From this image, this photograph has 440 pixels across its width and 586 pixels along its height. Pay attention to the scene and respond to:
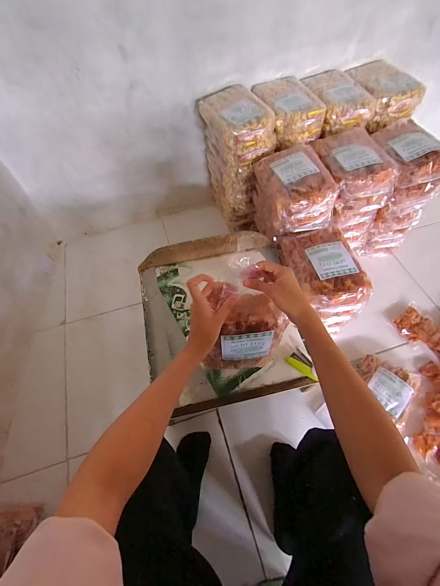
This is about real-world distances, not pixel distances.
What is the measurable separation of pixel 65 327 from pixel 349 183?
3.026 ft

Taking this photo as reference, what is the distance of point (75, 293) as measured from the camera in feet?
3.048

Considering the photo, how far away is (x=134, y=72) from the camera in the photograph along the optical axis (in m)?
0.741

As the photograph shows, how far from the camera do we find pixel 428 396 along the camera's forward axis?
2.366 ft

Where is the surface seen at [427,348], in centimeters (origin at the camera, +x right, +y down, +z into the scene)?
(62.8, 16.7, 79.8)

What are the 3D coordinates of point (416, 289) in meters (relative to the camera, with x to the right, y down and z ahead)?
(0.663, -0.011, 0.889)

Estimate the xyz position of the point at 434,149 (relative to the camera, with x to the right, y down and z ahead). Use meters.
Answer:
(0.551, -0.370, 0.677)

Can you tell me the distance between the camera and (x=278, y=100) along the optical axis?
77.4 cm

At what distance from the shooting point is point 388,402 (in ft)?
2.192

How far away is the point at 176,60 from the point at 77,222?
649 millimetres

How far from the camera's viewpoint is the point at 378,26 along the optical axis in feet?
2.859

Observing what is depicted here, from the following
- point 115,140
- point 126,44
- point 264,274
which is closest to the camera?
point 264,274

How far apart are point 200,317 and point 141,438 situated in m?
0.179

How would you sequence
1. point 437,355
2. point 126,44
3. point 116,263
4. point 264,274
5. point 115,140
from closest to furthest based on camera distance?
point 264,274 < point 126,44 < point 437,355 < point 115,140 < point 116,263

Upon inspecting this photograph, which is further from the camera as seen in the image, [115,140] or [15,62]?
[115,140]

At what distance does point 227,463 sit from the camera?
656 millimetres

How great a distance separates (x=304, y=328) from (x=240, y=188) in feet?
2.046

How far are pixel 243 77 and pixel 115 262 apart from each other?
76.9cm

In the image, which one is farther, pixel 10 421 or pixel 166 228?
pixel 166 228

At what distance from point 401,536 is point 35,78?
1106mm

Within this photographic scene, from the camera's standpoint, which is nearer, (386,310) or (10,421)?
(10,421)

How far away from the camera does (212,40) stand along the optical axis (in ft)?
2.411

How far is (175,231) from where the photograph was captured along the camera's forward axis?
3.463 feet
